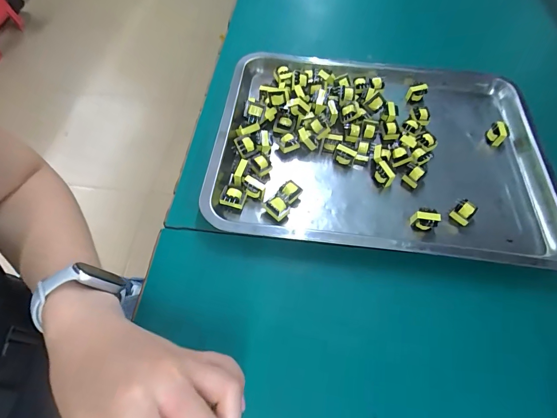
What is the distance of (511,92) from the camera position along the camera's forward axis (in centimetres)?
42.8

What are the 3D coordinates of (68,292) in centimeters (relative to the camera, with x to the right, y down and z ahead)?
(-15.6, 6.2, 24.1)

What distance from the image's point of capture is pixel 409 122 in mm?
404

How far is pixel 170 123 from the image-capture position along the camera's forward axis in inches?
76.84

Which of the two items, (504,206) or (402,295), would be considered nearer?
(402,295)

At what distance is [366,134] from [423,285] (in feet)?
0.622

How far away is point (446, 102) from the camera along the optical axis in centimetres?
44.3

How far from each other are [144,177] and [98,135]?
0.383m

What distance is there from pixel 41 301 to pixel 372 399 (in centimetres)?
31.1

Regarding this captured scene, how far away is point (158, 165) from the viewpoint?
2104mm

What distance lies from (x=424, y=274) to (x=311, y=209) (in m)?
0.131

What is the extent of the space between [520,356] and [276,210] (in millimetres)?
266

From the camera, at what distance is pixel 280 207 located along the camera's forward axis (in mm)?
335

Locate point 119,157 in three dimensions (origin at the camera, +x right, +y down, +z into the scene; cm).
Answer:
(-102.8, -33.5, 209.5)

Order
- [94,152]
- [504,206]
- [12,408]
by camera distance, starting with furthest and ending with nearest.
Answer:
[94,152]
[504,206]
[12,408]

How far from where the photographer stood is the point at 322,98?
0.394m

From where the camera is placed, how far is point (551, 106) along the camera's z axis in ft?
2.751

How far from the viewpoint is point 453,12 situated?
2.320 ft

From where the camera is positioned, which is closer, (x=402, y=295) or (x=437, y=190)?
(x=402, y=295)

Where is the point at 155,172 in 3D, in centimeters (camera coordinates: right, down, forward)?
(-81.1, -23.9, 213.7)

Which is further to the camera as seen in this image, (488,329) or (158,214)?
(158,214)

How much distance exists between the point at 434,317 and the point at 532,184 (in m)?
0.206

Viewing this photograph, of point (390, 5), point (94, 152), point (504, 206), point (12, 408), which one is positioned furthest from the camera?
point (94, 152)
